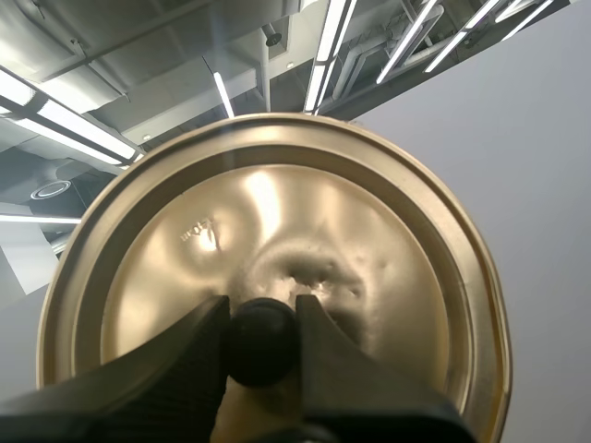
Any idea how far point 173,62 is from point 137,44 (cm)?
28.0 centimetres

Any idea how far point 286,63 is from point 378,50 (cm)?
92.4 centimetres

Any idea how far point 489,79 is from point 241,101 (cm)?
318.6 centimetres

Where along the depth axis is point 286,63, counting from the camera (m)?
3.149 metres

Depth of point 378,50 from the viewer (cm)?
339.7 centimetres

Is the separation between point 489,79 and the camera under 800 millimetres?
yes

